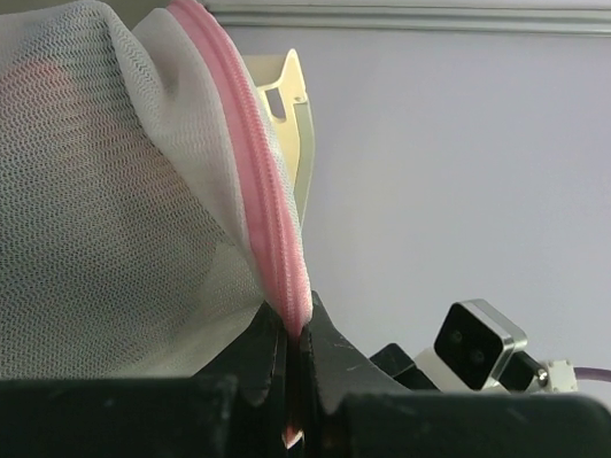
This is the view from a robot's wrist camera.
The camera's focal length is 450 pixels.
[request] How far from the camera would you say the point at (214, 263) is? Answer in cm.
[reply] 15.8
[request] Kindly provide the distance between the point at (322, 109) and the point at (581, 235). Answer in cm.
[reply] 47.5
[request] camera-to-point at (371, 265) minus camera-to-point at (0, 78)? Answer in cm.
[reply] 67.8
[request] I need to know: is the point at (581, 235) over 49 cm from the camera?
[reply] Yes.
